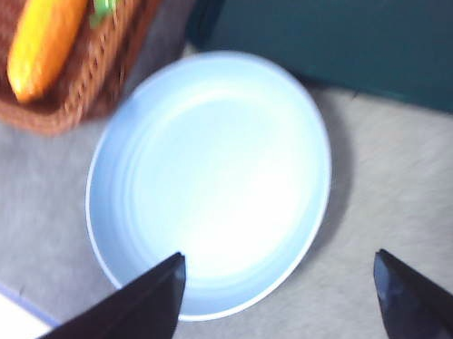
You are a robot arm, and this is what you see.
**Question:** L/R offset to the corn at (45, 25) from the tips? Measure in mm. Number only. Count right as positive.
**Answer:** -214

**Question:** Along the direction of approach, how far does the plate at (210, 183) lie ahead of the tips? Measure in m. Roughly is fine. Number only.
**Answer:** 0.19

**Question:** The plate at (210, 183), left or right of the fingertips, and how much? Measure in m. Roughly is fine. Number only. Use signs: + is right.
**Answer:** -0.06

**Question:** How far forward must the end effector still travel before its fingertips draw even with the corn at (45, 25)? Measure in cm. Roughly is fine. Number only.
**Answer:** 29

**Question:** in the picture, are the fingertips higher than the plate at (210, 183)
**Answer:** no

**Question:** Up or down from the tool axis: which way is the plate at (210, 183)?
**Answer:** down

